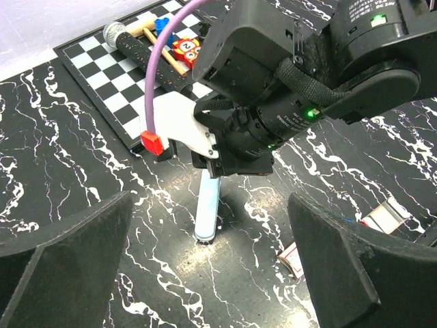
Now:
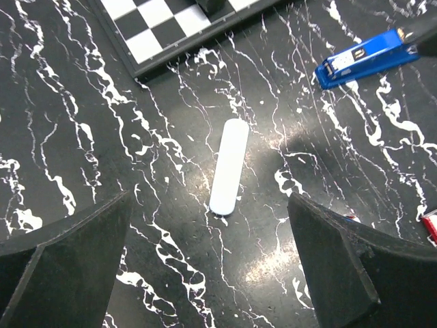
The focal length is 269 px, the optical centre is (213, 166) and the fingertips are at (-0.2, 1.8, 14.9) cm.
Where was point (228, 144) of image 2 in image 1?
[205, 188]
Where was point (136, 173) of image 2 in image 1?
[136, 219]
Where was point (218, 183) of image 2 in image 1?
[200, 217]
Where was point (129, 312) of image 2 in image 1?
out of view
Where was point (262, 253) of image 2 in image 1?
[245, 268]
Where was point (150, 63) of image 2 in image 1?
[141, 138]
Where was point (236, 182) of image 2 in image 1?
[214, 214]
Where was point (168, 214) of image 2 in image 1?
[165, 248]
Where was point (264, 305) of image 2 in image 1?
[254, 313]
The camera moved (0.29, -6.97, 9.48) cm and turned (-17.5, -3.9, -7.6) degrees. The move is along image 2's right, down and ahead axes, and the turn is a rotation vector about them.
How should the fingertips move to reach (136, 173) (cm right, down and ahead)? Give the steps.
In image 1: (136, 219)
Lens distortion: small
Without the rotation = (136, 219) rotated by (17.5, 3.9, 7.6) degrees = (155, 127)
Parallax in y = 127 - 173 = -46 px
Pixels from centre = 127 - 166 = -39 px
Depth = (focal length * move down - pixels from centre * move ahead) / parallax = (269 * (-6.97) - (-39) * 9.48) / (-46) = (-1874.93 - (-369.72)) / (-46) = -1505.21 / (-46) = 32.7 cm
Right of the camera = (x - centre x) * depth / focal length = (136 - 213) * 32.7 / 269 = -9.4 cm
Down from the camera = (y - centre y) * depth / focal length = (173 - 166) * 32.7 / 269 = 0.9 cm
From the fingertips = (right, down, depth) - fingertips = (-9.4, 0.9, 32.7) - (-0.2, 1.8, 14.9) = (-9.2, -0.9, 17.8) cm
Between the fingers? no
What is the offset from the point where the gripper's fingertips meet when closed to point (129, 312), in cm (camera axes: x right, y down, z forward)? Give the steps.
In image 1: out of view, so can't triangulate
Depth ~ 30.3 cm
Right of the camera ~ -9.6 cm
Down from the camera ~ 16.7 cm
From the fingertips = (right, down, depth) - fingertips = (-9.6, 16.7, 30.3) - (-0.2, 1.8, 14.9) = (-9.4, 14.9, 15.4) cm
Between the fingers? no
